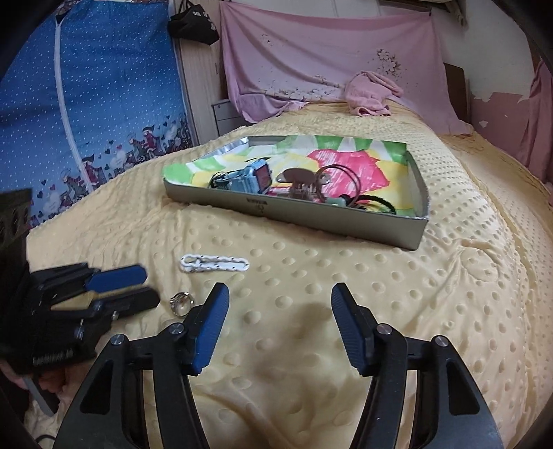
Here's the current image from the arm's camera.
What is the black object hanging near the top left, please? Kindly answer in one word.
Bag
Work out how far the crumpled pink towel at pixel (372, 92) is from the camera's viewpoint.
88 cm
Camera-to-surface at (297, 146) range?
40 cm
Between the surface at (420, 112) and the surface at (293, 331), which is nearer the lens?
the surface at (293, 331)
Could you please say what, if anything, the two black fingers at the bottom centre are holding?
They are open and are not holding anything.
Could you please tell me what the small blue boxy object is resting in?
The small blue boxy object is in the colourful rectangular tray.
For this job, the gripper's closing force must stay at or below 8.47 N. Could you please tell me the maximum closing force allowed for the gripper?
The maximum closing force allowed is 8.47 N.
